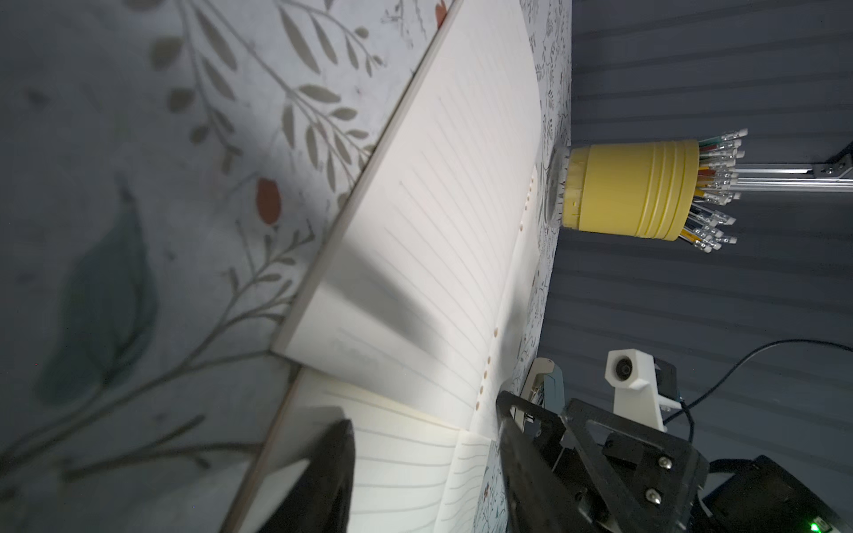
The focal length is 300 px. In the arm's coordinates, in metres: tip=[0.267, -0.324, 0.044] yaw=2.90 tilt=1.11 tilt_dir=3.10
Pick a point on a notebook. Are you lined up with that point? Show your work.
Notebook: pixel (407, 317)
Where the gripper would land if lowered vertically: (367, 409)
Error right in the picture ≈ 0.022 m
Error up in the picture ≈ 0.024 m
Picture right, in the arm's axes = (cos(yaw), sin(yaw)) = (cos(2.90), sin(2.90)) = (-0.971, 0.239)
Picture up, in the arm's axes = (-sin(yaw), cos(yaw)) = (-0.239, -0.971)
Move = error right × picture right + error up × picture up = 0.022 × (-0.971, 0.239) + 0.024 × (-0.239, -0.971) = (-0.027, -0.018) m
Target = tip + move = (0.267, -0.324) + (-0.027, -0.018) = (0.240, -0.342) m
Length of the move = √((-0.027)² + (-0.018)²) = 0.032 m
Lined up (within 0.02 m)? 0.032 ≥ 0.02, so no
